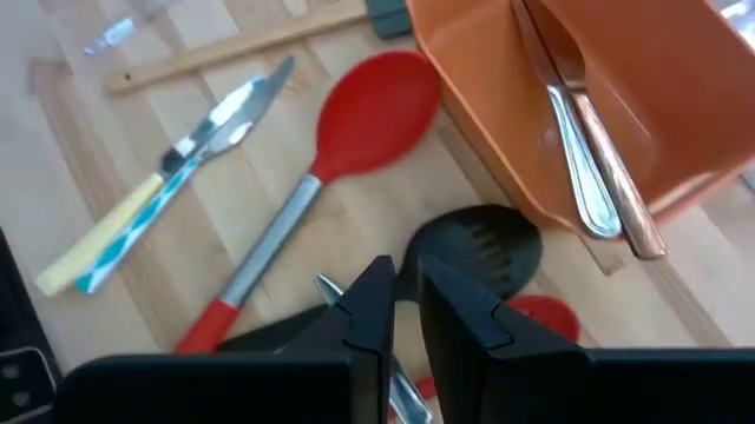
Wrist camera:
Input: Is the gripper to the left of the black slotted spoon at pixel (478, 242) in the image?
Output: yes
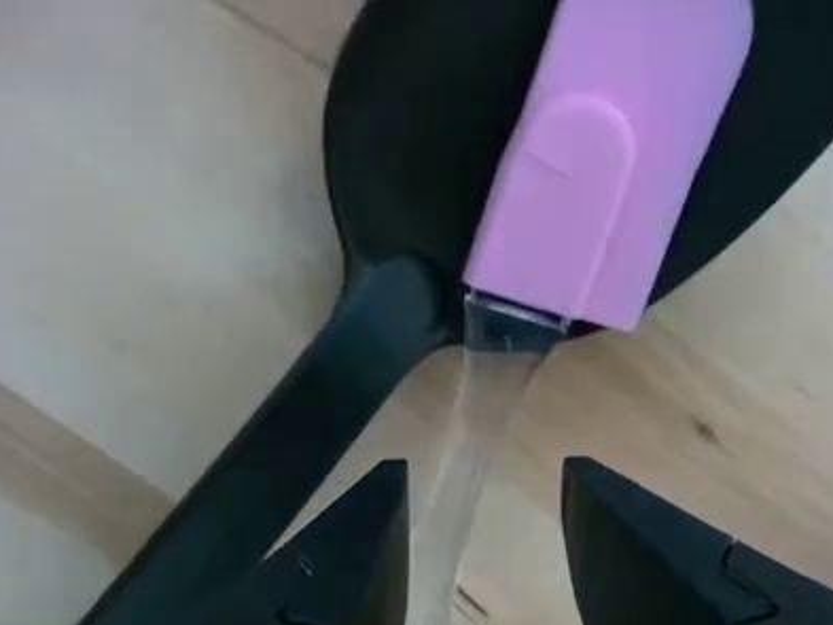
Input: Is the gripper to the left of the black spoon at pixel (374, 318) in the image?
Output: no
